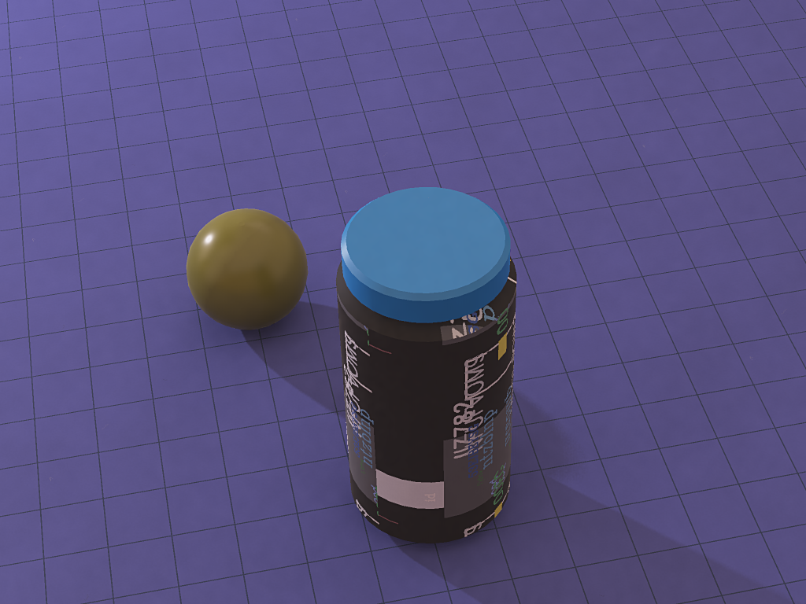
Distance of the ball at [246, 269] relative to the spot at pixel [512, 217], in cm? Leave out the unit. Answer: 15.9
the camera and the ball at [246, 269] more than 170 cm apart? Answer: Nope.
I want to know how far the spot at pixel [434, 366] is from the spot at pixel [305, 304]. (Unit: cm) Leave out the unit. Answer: 19.7
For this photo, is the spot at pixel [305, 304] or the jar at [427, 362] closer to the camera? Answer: jar at [427, 362]
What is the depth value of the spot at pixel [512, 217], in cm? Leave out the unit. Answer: 84.0
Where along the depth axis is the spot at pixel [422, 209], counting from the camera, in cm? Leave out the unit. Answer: 62.5
